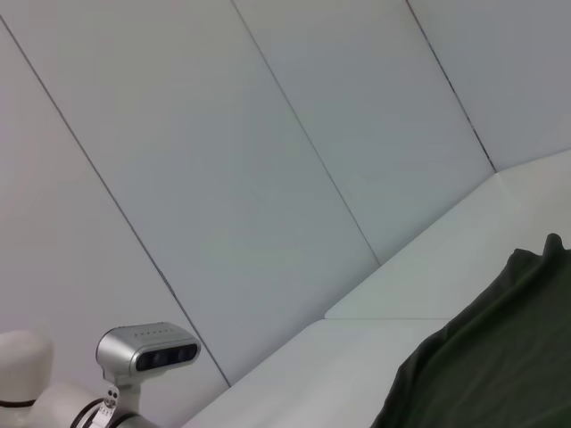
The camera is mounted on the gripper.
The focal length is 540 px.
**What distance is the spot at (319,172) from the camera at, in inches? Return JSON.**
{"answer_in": 41.8}

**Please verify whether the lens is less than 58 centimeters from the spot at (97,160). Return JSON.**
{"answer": false}

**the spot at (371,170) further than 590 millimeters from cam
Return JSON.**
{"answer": true}

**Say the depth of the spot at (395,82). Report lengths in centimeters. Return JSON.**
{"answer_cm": 115.0}

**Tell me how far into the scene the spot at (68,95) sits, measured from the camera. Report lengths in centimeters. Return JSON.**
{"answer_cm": 88.3}

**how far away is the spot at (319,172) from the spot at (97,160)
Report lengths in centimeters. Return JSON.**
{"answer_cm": 41.1}

